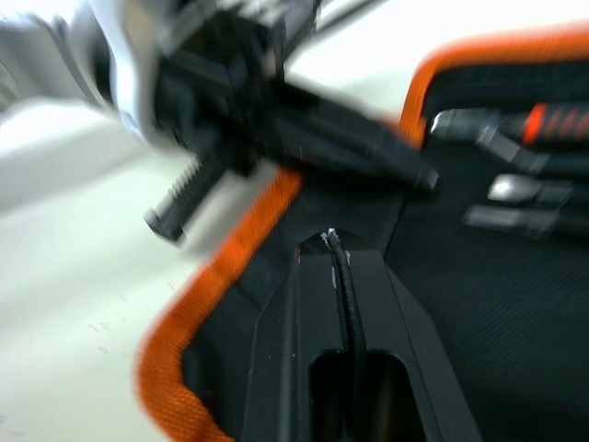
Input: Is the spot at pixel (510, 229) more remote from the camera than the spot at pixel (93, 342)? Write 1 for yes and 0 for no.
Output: 0
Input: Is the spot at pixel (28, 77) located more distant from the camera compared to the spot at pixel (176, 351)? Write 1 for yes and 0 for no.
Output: 1
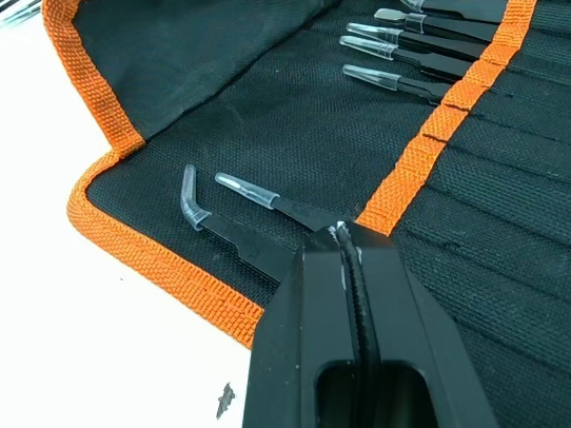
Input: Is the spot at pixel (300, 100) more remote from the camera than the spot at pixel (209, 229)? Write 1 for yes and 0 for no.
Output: 1
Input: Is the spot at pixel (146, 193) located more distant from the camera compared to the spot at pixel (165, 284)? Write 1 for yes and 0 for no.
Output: 1
